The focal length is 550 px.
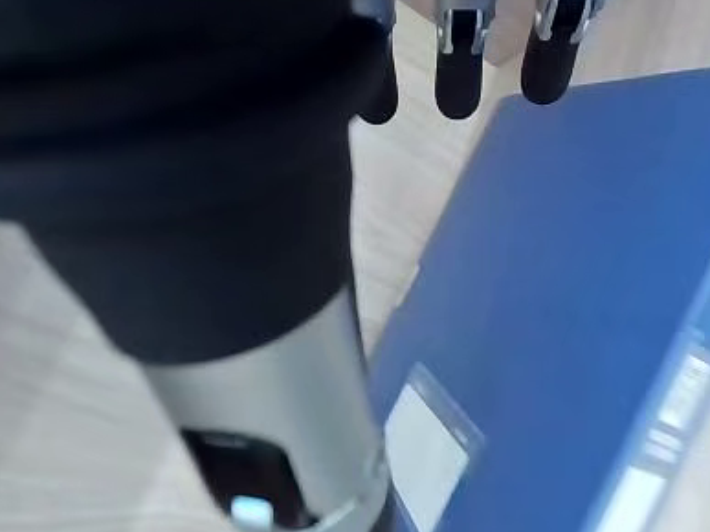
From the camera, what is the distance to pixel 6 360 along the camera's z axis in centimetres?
37.9

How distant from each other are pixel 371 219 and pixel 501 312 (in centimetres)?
18.4

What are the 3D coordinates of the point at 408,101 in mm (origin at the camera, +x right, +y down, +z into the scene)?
(47, -147, 488)

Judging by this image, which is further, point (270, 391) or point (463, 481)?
point (463, 481)

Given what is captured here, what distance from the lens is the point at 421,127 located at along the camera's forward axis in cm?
49.0

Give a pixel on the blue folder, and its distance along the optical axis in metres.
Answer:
(613, 325), 0.232 metres

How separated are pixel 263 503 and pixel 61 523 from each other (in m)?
0.390

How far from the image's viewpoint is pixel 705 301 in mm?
200

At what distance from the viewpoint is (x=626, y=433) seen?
0.672ft

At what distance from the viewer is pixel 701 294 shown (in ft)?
0.657

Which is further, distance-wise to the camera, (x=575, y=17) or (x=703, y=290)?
(x=703, y=290)

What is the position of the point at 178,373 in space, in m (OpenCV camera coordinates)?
(-0.019, 0.011, 0.062)

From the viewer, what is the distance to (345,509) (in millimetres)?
72

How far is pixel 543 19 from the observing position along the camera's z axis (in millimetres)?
137

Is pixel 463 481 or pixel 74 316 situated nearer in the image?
pixel 463 481

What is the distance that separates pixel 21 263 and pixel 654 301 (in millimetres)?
378

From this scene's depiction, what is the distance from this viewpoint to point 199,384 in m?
0.062

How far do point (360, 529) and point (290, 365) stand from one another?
0.094ft
